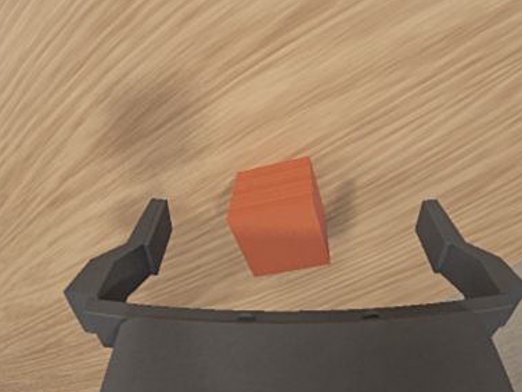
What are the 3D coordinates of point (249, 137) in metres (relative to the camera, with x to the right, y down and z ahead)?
(-0.007, -0.034, 0.217)

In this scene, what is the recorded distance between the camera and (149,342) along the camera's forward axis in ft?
0.281

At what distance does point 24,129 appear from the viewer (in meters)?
0.224

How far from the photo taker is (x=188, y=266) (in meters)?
0.288

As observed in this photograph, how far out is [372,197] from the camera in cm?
23.6

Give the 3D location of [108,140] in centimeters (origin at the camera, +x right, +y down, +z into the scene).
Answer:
(-9.9, -3.4, 22.4)

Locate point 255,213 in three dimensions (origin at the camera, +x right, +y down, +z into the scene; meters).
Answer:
(-0.003, 0.009, 0.191)

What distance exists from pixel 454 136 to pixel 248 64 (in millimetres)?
132

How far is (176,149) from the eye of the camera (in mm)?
225

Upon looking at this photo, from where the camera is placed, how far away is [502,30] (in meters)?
0.162

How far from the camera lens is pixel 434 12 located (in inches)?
6.42

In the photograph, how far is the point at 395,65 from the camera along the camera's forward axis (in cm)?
18.3

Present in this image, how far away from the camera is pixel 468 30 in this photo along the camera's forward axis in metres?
0.165
